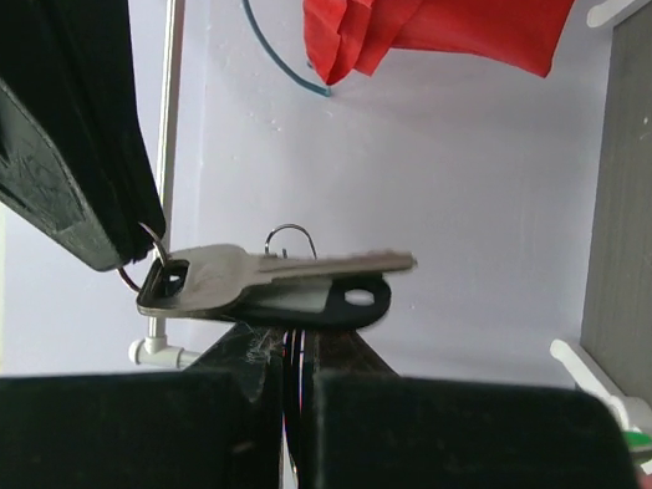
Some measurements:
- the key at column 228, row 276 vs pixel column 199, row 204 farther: Pixel column 199, row 204
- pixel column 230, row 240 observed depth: 77 cm
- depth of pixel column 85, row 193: 9 cm
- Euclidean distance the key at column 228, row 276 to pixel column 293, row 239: 66 cm
